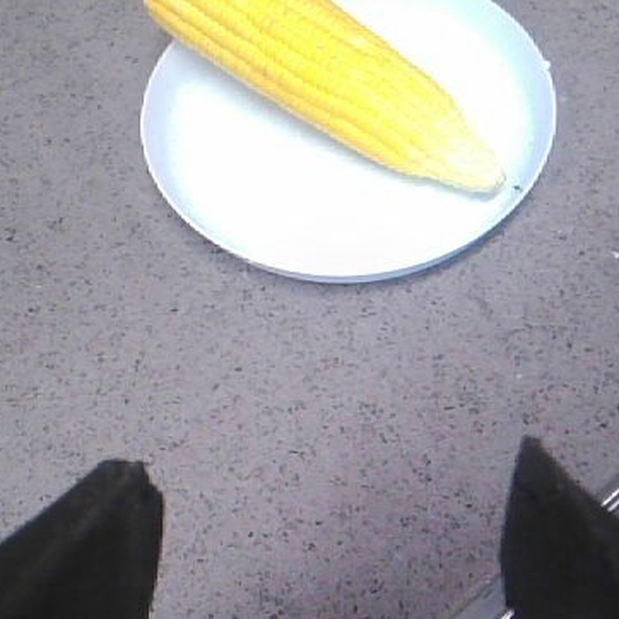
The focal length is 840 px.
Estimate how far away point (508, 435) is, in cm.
31.3
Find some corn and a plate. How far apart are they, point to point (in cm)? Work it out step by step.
Corn: at (245, 12), depth ≈ 35.4 cm
Plate: at (289, 200), depth ≈ 36.8 cm
Gap in the image plane ≈ 7.9 cm
Depth gap = 36.8 − 35.4 = 1.4 cm
Total distance = √(gap in the image plane² + depth gap²) = √(7.9² + 1.4²) = 8.0 cm
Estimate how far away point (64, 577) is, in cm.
8.8
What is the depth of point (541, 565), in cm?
10.7
